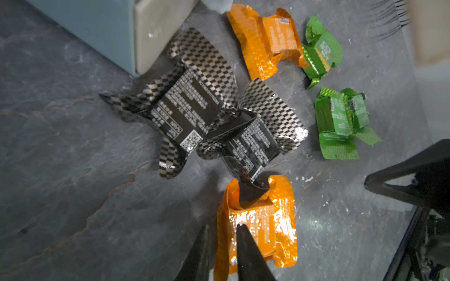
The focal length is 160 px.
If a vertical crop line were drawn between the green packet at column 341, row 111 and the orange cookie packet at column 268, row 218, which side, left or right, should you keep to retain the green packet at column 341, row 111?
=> right
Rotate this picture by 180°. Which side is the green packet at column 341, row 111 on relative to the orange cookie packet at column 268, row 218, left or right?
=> left
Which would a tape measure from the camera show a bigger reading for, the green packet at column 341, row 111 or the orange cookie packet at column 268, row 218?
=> the green packet
